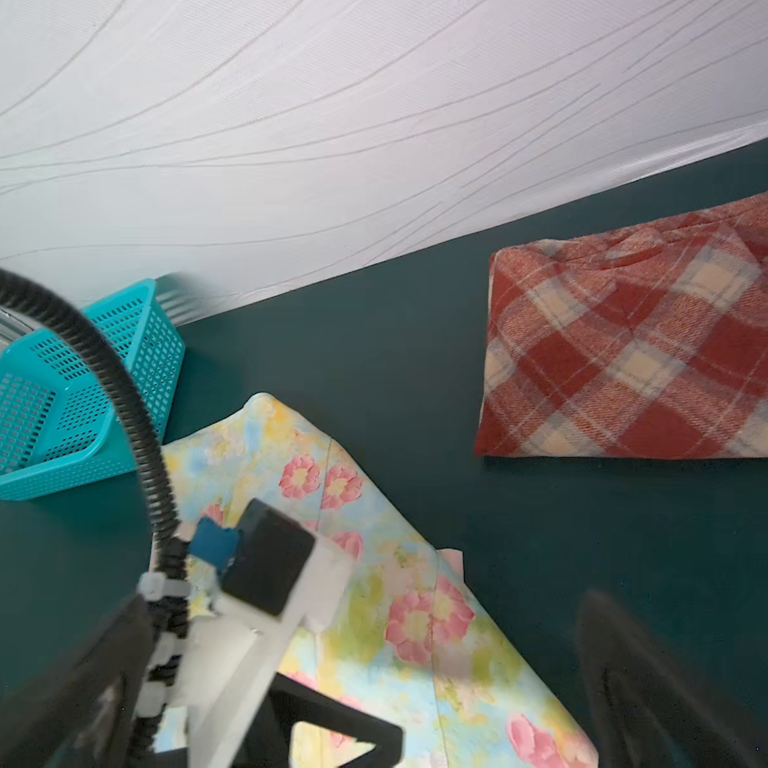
### Must the jaws be moved left so they line up with the cloth near (675, 342)?
no

### how much further does the gripper need to advance to be level with the cloth near (675, 342)
around 24.9 centimetres

